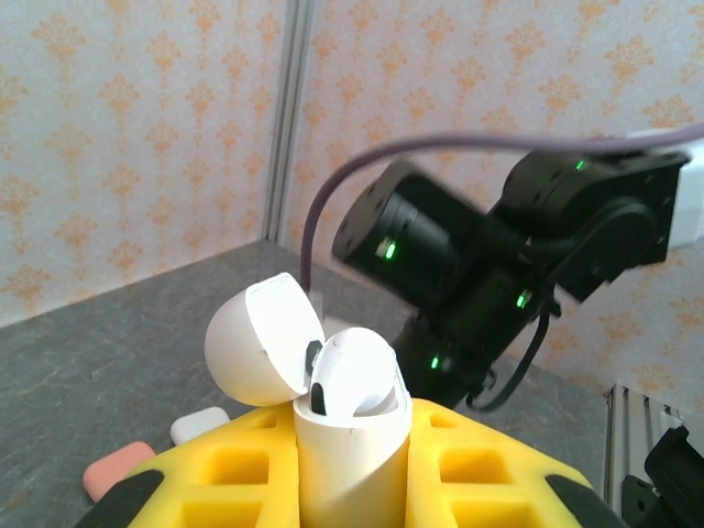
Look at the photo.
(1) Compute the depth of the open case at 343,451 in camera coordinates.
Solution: Roughly 0.069 metres.
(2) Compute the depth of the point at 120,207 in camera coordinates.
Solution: Roughly 0.660 metres.
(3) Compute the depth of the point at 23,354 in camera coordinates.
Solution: Roughly 0.512 metres.
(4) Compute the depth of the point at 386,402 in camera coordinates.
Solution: Roughly 0.077 metres.
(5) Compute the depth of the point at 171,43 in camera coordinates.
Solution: Roughly 0.630 metres.
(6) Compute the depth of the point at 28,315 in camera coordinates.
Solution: Roughly 0.597 metres.
